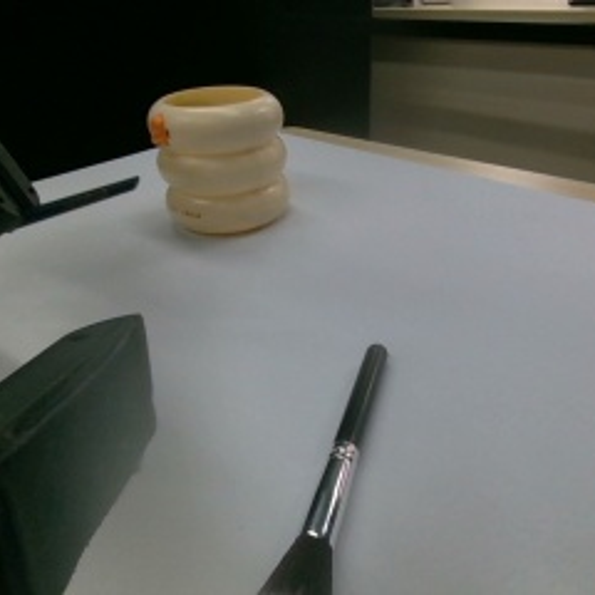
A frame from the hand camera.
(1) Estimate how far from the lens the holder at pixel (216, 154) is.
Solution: 16in, roughly.
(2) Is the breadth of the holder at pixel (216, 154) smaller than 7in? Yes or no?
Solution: yes
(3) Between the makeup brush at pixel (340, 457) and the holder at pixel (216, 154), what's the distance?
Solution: Approximately 10in.
